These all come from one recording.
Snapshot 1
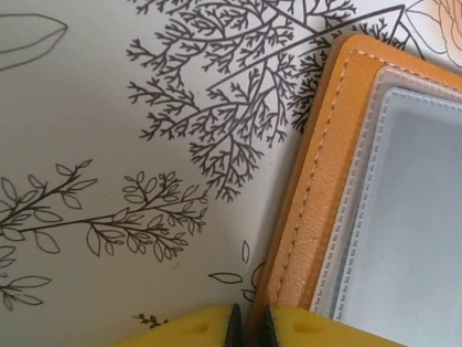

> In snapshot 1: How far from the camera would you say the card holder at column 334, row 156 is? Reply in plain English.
The card holder at column 334, row 156 sits 3.5 inches from the camera.
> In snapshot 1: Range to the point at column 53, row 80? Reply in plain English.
As far as I can tell, the point at column 53, row 80 is 2.8 inches from the camera.
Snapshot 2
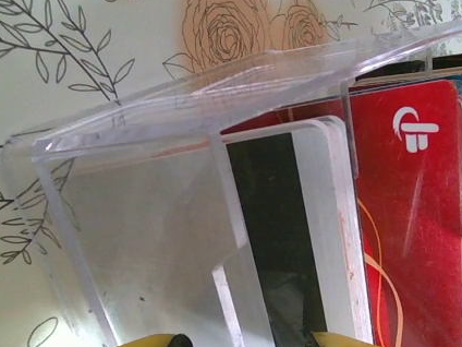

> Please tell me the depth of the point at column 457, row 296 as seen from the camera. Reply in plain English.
The point at column 457, row 296 has a depth from the camera of 4.2 inches.
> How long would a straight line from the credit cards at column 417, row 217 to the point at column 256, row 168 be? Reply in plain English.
The distance of the credit cards at column 417, row 217 from the point at column 256, row 168 is about 1.8 inches.
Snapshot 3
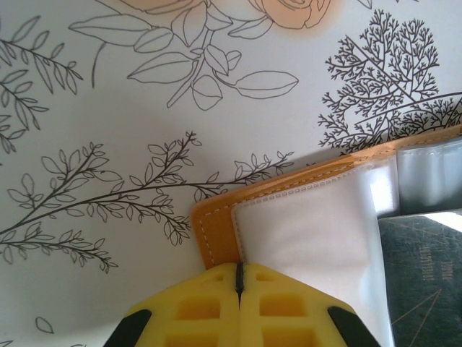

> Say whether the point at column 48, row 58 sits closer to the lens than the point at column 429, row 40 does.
Yes
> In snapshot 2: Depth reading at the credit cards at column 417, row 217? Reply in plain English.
Looking through the camera, the credit cards at column 417, row 217 are about 4.0 inches away.
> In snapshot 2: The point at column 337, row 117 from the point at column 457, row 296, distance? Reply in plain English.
The estimated distance from the point at column 457, row 296 to the point at column 337, row 117 is 2.4 inches.
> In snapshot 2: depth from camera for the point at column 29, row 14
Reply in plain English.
The estimated depth of the point at column 29, row 14 from the camera is 3.6 inches.
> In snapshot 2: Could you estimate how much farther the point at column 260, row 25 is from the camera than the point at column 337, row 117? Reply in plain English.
The camera's distance to the point at column 260, row 25 is greater than its distance to the point at column 337, row 117 by 2.4 inches.
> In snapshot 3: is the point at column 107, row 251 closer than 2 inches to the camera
No
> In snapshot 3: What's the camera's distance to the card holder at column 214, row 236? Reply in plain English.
The distance from the camera to the card holder at column 214, row 236 is 3.5 inches.
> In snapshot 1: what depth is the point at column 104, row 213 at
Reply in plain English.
The camera's distance to the point at column 104, row 213 comes out to 3.1 inches.
